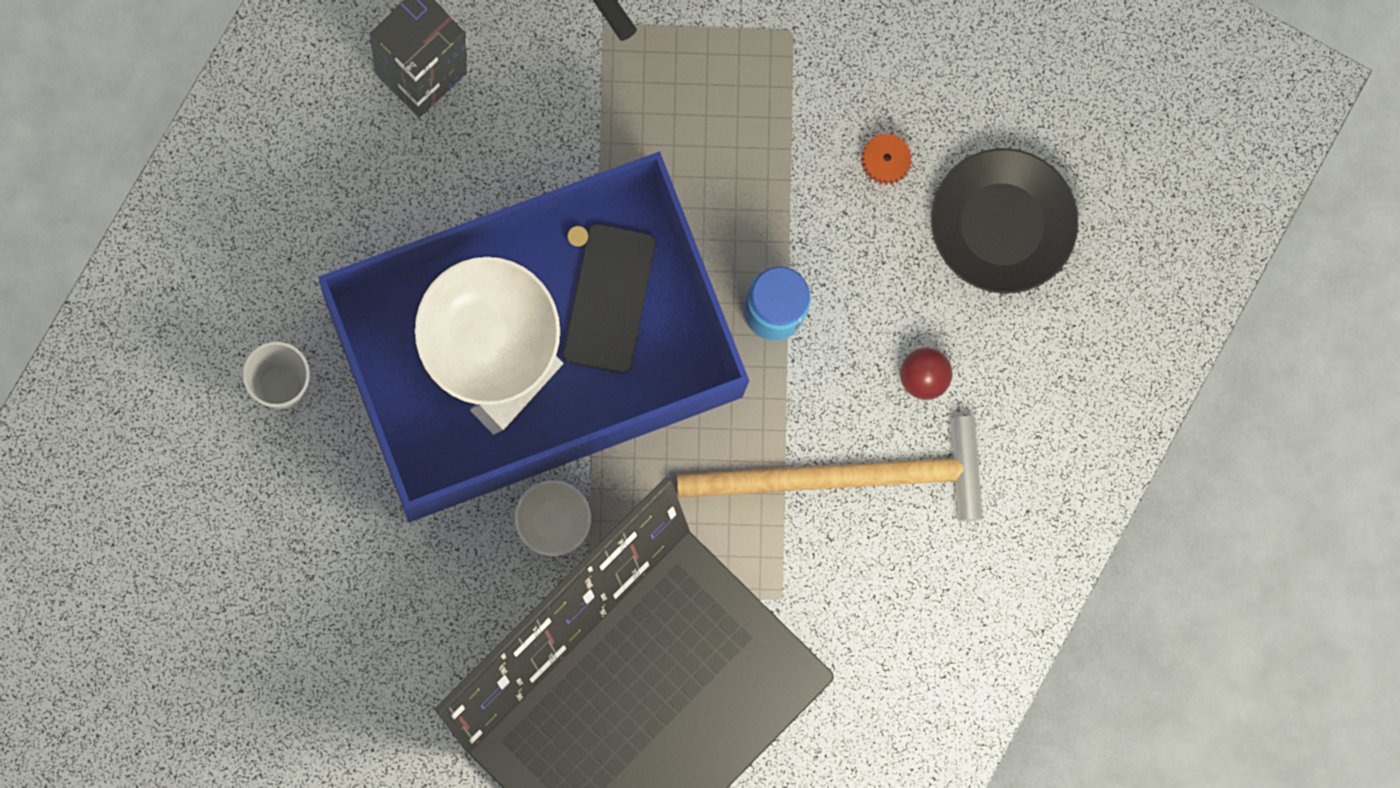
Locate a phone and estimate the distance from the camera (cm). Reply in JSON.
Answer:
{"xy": [609, 298], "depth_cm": 421.5}

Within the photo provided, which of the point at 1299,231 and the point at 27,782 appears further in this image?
the point at 1299,231

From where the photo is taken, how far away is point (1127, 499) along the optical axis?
422.3cm

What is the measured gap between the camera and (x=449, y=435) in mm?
4192

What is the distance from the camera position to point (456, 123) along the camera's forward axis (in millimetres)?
4247

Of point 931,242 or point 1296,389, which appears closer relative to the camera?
point 931,242

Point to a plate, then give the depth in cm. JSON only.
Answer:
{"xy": [1004, 220], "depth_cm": 425.8}

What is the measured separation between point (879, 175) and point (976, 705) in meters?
0.577

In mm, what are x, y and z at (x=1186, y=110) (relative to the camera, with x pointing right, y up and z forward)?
(529, 308, 4290)

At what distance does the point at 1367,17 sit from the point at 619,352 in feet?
4.856

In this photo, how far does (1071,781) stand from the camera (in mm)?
5057

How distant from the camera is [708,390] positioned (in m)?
4.095

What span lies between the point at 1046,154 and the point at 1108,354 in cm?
22.8

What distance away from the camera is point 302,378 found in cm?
416.3

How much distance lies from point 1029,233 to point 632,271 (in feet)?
1.415

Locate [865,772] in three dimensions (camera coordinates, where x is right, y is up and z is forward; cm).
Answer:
(17.5, -39.9, 416.6)

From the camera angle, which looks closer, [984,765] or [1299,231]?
[984,765]

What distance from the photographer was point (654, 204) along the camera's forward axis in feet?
13.913

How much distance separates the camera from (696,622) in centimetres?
416.6
